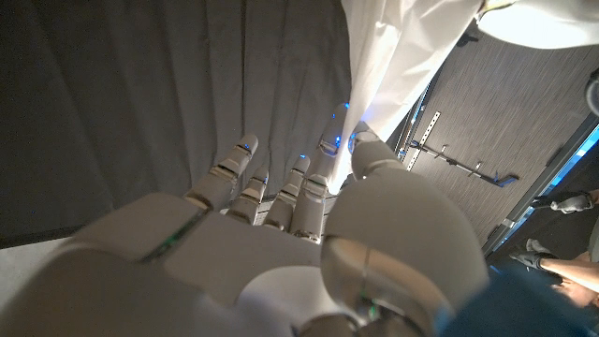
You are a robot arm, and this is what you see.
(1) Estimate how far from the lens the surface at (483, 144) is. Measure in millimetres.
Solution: 1663 millimetres
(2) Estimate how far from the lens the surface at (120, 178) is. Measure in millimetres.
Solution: 577 millimetres
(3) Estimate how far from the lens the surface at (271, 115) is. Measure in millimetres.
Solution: 690 millimetres
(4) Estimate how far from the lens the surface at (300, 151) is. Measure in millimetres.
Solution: 812 millimetres
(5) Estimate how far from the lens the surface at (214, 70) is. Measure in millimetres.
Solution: 556 millimetres
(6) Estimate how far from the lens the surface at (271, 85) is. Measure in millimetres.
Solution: 644 millimetres
